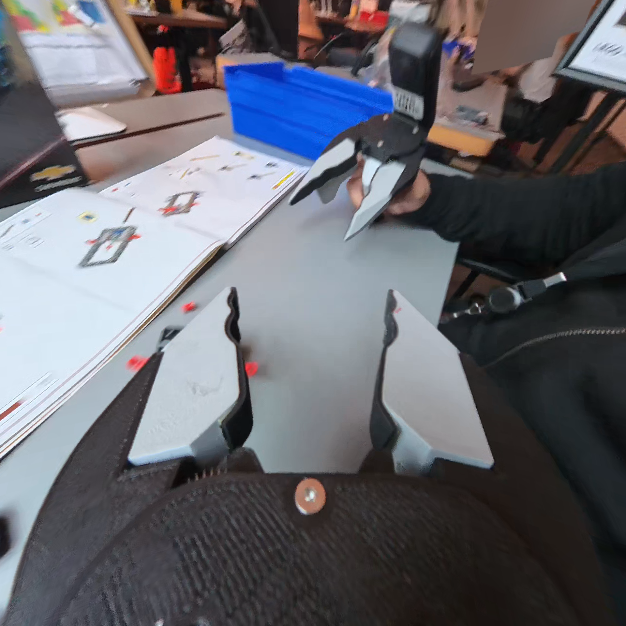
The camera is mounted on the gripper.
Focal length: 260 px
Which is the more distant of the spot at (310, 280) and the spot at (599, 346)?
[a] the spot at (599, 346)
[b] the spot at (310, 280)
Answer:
[b]
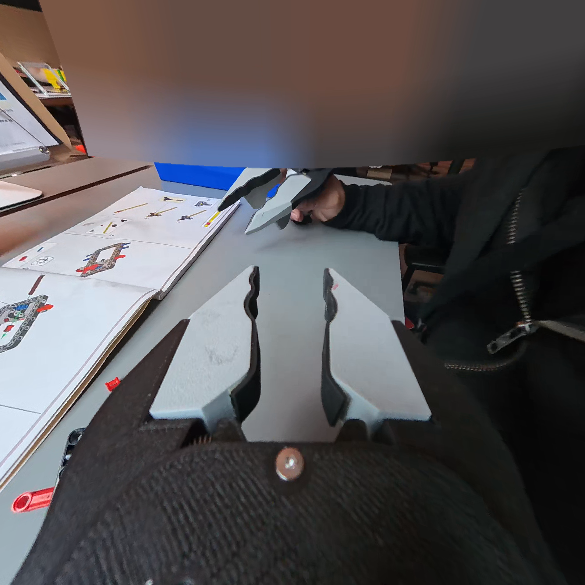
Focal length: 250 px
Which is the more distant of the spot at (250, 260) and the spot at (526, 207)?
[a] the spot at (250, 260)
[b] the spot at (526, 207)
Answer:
[a]
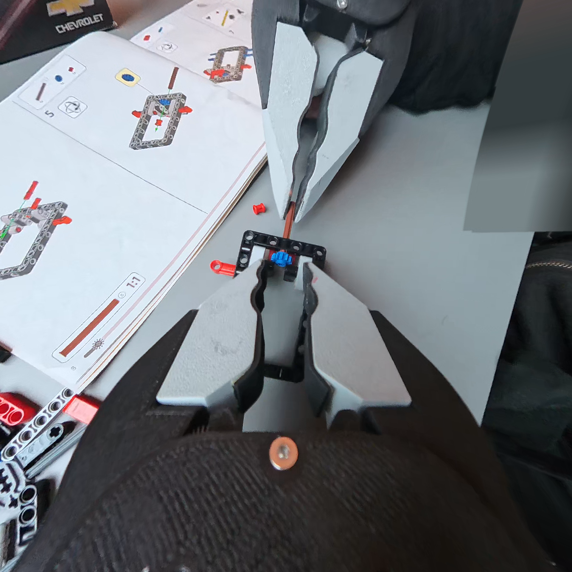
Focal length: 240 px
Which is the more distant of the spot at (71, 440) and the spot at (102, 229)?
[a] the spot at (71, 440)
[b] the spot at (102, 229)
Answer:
[b]
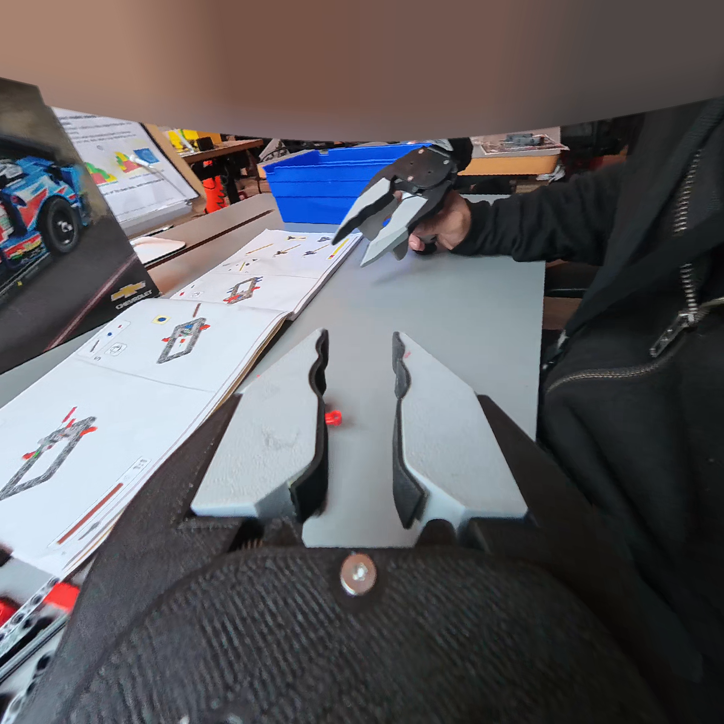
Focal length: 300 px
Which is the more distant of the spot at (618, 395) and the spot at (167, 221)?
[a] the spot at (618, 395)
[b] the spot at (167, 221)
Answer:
[b]
